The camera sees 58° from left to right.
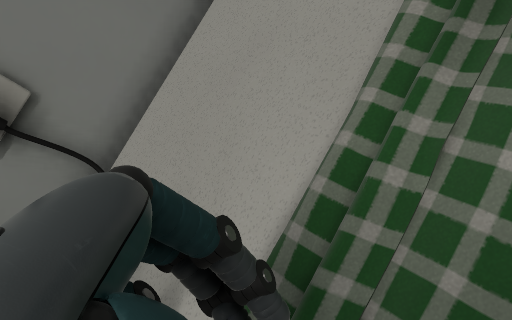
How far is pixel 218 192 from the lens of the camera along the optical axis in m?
0.372

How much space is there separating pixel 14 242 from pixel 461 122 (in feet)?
0.756

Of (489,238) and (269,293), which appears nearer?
(269,293)

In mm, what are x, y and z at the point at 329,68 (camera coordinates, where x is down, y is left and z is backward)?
(-70, -57, -354)

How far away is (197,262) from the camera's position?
0.561 ft

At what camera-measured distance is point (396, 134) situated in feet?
0.861

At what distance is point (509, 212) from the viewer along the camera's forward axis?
21.4cm

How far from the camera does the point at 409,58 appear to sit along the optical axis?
0.973ft

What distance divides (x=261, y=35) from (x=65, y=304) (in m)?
0.389

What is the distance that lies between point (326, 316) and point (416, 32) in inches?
7.39

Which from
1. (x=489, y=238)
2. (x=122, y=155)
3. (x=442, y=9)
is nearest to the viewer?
(x=489, y=238)

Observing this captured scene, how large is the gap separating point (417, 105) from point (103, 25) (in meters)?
0.380

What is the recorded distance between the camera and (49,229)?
0.100 metres

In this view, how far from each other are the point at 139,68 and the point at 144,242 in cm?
46.0

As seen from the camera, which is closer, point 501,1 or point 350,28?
point 501,1

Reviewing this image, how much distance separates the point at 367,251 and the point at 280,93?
0.565 feet

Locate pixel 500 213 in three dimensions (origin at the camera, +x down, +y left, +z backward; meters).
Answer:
(0.025, -0.115, -0.216)

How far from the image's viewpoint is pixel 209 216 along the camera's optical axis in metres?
0.165

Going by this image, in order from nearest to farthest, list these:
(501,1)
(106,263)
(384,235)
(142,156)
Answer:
(106,263)
(384,235)
(501,1)
(142,156)

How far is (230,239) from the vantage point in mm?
171

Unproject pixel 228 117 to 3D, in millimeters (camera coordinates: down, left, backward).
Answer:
(-38, 25, -414)

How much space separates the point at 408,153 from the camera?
0.849 feet
